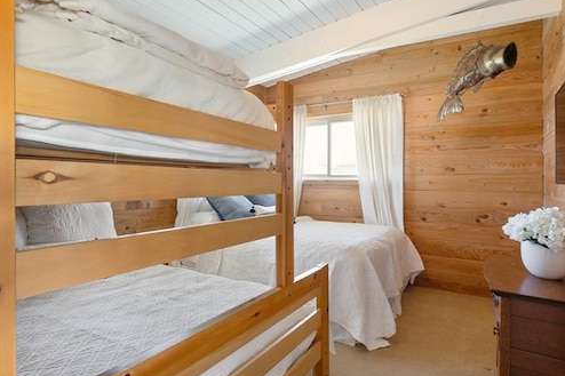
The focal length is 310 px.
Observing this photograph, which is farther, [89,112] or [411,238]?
[411,238]

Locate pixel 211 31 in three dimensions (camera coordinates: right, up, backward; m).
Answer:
(-0.62, 1.40, -2.75)

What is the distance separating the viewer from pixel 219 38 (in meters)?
2.88

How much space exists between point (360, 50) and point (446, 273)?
2.41 metres

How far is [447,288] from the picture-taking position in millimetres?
3151

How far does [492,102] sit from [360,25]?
1555mm

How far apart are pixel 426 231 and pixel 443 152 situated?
875 millimetres

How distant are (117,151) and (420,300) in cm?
299

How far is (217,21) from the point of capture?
103 inches

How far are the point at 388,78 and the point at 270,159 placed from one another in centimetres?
275

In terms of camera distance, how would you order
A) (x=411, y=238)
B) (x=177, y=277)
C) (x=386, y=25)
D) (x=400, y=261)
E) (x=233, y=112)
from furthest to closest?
1. (x=411, y=238)
2. (x=400, y=261)
3. (x=386, y=25)
4. (x=177, y=277)
5. (x=233, y=112)

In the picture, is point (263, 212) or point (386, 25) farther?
point (263, 212)

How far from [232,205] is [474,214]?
7.87 ft

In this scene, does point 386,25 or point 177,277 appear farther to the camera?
point 386,25

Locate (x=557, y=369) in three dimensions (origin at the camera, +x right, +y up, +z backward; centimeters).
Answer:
(109, -72, -116)

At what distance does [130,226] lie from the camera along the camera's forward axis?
10.1ft

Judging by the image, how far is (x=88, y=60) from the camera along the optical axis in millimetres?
743

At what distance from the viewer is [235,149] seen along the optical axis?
1.15m

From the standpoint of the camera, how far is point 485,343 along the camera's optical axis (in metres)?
2.11

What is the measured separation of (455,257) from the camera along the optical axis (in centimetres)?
310

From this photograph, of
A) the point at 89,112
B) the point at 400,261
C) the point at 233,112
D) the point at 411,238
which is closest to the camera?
the point at 89,112

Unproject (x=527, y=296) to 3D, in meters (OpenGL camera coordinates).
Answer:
(1.00, -0.44, -1.20)

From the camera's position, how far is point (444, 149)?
313 centimetres
